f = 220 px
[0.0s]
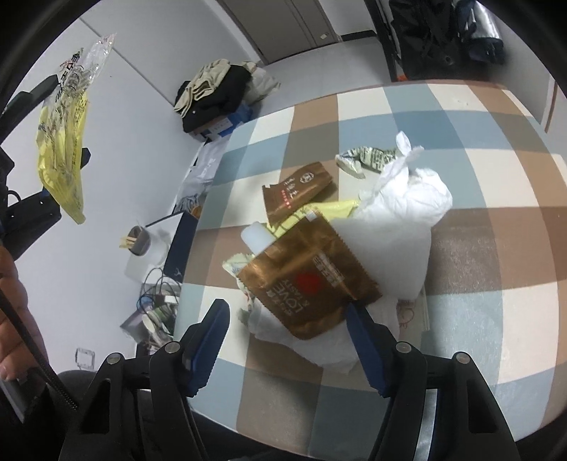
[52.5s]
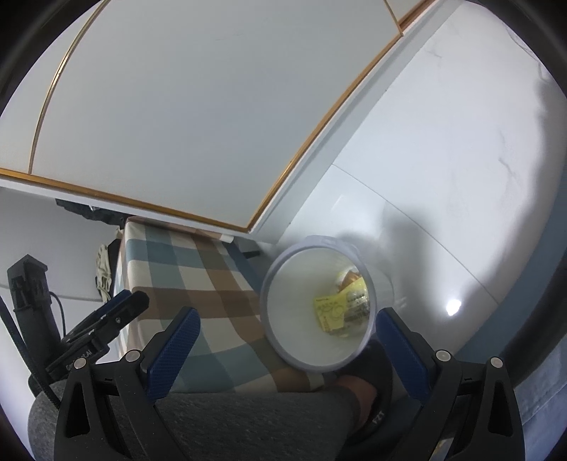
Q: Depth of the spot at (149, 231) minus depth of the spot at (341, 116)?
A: Approximately -8.9 cm.
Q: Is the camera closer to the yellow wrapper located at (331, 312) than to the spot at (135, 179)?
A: No.
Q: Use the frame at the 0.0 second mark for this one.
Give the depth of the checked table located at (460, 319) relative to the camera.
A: Approximately 10.0 cm.
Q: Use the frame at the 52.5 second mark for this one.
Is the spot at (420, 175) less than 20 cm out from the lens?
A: No.
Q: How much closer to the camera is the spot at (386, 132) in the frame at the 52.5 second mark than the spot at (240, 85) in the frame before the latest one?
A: 42.6 cm.
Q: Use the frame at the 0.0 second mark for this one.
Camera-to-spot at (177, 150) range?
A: Approximately 102.9 cm.
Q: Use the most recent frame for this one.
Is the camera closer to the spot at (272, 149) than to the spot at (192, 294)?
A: No.
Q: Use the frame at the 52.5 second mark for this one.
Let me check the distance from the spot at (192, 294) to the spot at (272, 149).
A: Approximately 34.6 cm.
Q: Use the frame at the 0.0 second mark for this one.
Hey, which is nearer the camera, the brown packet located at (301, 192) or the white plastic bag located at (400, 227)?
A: The white plastic bag.
